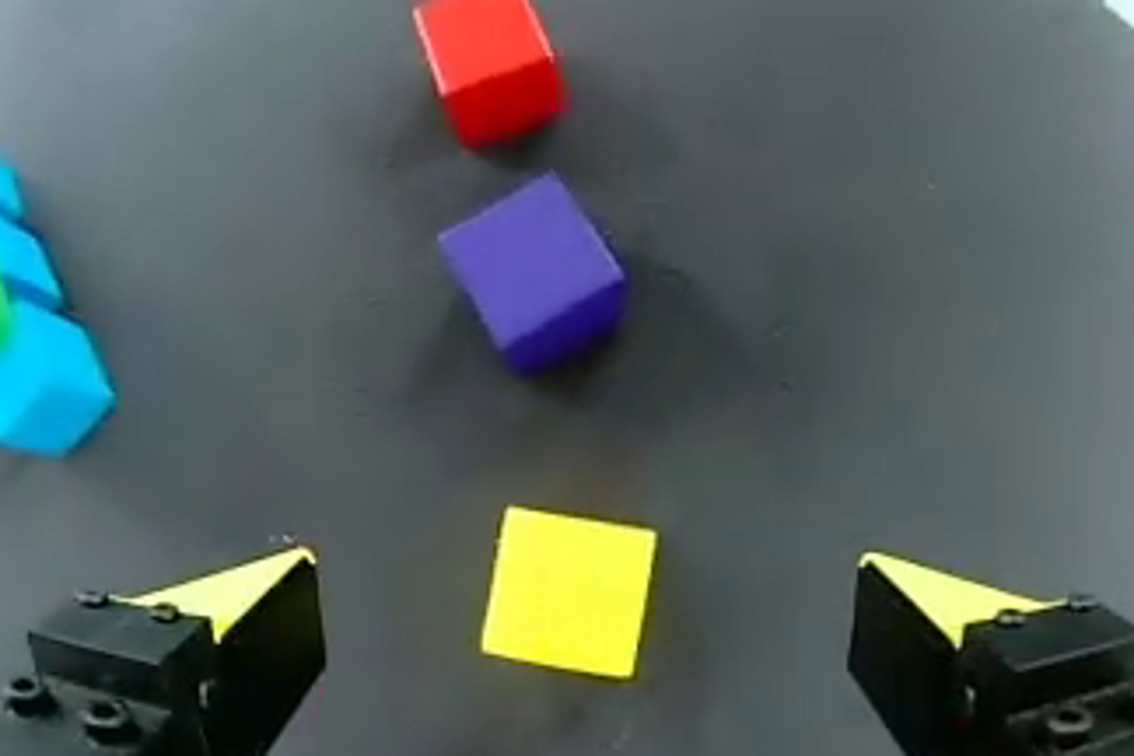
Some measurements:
For a two-finger grasp, how wide is the purple cube seen at (530, 260)?
30 mm
I want the one farther from the camera, the red cube seen at (491, 54) or the yellow cube seen at (568, 593).
the red cube
